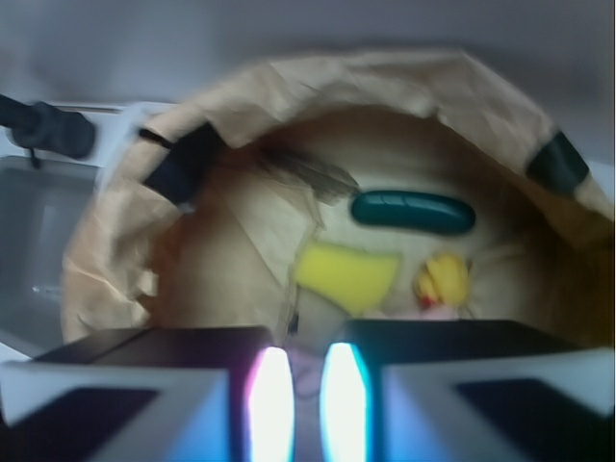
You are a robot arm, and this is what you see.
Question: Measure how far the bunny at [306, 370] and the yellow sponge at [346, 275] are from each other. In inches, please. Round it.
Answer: ~3 inches

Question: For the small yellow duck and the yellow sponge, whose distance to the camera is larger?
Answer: the yellow sponge

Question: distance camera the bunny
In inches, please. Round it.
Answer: ~8 inches

